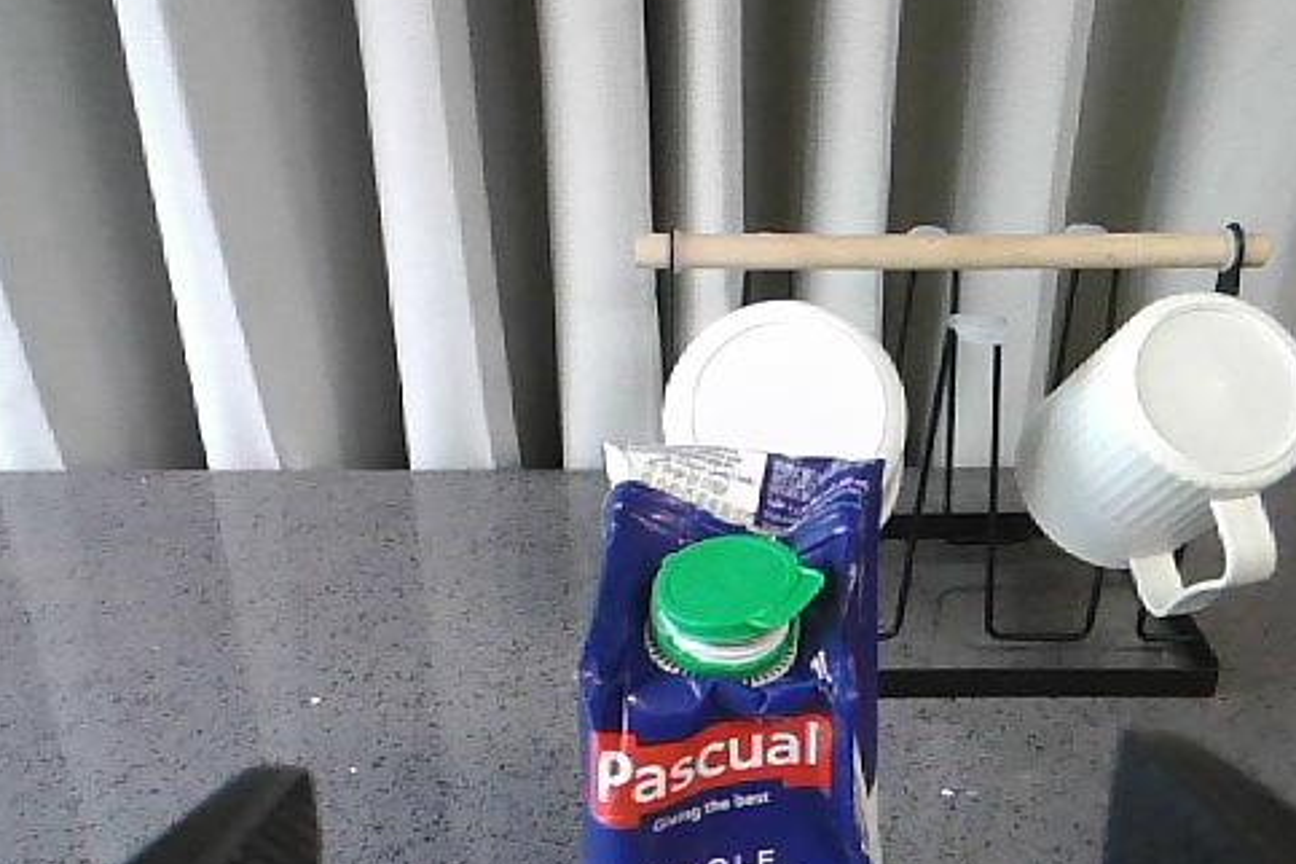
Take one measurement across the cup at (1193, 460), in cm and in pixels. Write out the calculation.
Physical span ≈ 8.8 cm
Edge pixels: (1091, 358), (1274, 540)
Span in pixels = √((1274 − 1091)² + (540 − 358)²) = 258 px
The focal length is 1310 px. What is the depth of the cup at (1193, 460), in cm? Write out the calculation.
Distance from the camera = focal length × physical span ÷ span in pixels = 1310 × 8.8 ÷ 258 = 44.7 cm
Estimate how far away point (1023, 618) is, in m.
0.582
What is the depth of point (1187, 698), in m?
0.545
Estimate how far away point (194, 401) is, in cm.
71.3
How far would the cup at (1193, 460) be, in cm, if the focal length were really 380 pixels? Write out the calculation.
Distance from the camera = focal length × physical span ÷ span in pixels = 380 × 8.8 ÷ 258 = 13.0 cm
